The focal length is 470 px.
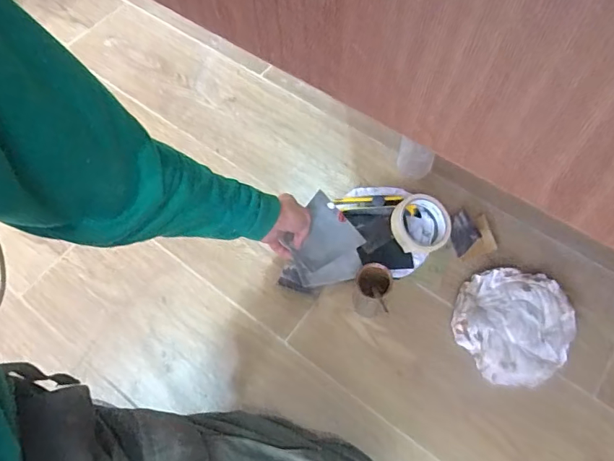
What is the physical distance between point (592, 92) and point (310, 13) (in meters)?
0.08

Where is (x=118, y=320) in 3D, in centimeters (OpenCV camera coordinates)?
(-29.7, 14.1, 73.4)

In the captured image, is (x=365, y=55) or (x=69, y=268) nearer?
(x=365, y=55)

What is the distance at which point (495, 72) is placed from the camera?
0.399 ft

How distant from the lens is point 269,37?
0.17 metres

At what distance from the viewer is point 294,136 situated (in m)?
0.89

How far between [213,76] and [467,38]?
939 mm

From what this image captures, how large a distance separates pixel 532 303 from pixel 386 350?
0.23 meters

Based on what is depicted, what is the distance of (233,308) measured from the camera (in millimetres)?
737

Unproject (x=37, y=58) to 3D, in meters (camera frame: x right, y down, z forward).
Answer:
(-0.166, -0.105, 0.287)

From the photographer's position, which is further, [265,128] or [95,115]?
[265,128]

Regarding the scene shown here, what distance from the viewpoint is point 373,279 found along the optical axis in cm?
66.9

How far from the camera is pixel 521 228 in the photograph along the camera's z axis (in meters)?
0.80

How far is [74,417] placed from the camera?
0.41m

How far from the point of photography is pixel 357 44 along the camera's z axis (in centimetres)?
14.5

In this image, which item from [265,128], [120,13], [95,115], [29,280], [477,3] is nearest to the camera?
[477,3]

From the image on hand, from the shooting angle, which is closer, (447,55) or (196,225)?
(447,55)

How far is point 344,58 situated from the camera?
15.2 centimetres

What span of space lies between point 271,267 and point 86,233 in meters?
0.38

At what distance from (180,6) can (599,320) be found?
78.8 cm

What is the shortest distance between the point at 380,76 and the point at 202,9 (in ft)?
0.27

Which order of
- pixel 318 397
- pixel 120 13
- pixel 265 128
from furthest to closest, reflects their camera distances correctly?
pixel 120 13 > pixel 265 128 > pixel 318 397

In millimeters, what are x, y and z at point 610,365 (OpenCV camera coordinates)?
(448, 199, 688)
